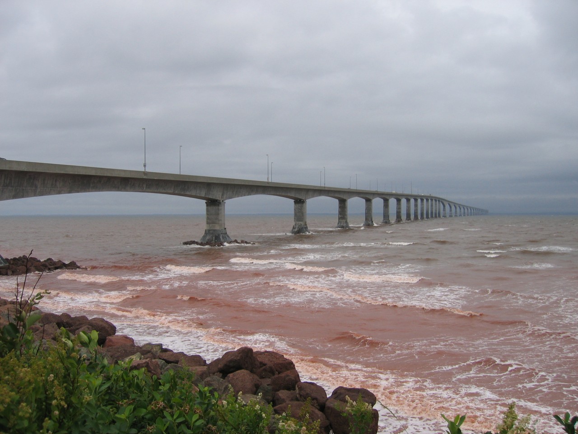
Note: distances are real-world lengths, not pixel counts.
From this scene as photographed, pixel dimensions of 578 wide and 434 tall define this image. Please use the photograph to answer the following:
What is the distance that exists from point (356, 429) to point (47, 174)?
28.3 m

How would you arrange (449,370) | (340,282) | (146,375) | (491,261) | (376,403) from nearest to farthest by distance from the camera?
(146,375) → (376,403) → (449,370) → (340,282) → (491,261)

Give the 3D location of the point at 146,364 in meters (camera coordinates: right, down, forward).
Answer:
(-1.99, 2.07, 5.99)

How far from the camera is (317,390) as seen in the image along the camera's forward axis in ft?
20.1

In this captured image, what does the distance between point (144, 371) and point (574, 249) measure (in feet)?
129

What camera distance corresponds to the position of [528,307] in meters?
14.0

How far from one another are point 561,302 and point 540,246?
27087 mm

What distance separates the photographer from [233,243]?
44.0 m

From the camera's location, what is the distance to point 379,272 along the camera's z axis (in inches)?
888

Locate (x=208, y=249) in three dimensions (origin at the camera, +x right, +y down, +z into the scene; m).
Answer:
(-7.27, 2.91, 38.47)

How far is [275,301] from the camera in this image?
15.0m

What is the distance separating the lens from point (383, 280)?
20.0m

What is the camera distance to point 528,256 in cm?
2995

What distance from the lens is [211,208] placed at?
1750 inches

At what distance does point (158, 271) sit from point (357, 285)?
1182cm

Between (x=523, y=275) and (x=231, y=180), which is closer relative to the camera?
(x=523, y=275)

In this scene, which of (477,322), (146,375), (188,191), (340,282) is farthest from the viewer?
(188,191)

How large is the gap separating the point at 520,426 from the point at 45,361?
371cm

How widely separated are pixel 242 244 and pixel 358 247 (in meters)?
12.1

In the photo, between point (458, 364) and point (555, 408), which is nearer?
point (555, 408)

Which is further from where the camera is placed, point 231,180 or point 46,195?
point 231,180

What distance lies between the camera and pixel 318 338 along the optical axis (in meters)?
10.7

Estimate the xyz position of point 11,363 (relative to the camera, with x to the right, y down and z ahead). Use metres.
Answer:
(-1.85, 0.98, 2.86)
